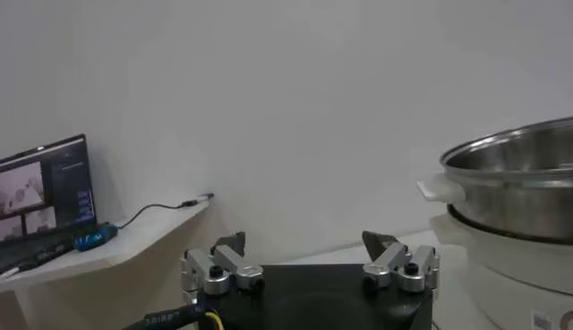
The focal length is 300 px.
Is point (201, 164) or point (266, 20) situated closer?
point (266, 20)

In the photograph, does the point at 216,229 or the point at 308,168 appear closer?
the point at 308,168

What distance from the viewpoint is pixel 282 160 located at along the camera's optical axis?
28.77 inches

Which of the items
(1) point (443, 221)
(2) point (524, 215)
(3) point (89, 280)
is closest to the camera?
(2) point (524, 215)

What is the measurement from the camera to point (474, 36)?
0.630m

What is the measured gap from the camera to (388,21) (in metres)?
0.649

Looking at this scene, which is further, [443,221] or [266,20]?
[266,20]

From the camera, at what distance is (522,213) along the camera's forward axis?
0.288 m

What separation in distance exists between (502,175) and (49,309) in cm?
117.2

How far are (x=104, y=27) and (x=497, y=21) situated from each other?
0.924 meters

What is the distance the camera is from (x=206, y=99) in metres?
0.738

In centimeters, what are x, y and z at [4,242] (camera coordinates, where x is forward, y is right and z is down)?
(80.2, -77.1, 19.8)

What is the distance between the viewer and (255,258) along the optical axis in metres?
0.774

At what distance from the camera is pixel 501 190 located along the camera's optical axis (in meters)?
0.299

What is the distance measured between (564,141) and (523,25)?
31.7 cm

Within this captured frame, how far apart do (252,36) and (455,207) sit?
569mm

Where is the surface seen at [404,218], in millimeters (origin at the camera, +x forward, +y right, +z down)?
(710, 283, 117)

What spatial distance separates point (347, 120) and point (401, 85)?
142 mm

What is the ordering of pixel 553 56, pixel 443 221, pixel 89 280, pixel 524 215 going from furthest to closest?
pixel 89 280
pixel 553 56
pixel 443 221
pixel 524 215

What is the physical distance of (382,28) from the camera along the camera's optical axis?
2.144 ft

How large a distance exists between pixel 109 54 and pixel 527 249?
923 millimetres

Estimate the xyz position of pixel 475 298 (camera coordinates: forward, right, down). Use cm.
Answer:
(41.2, 26.6, 18.0)

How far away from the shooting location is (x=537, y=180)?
0.883ft
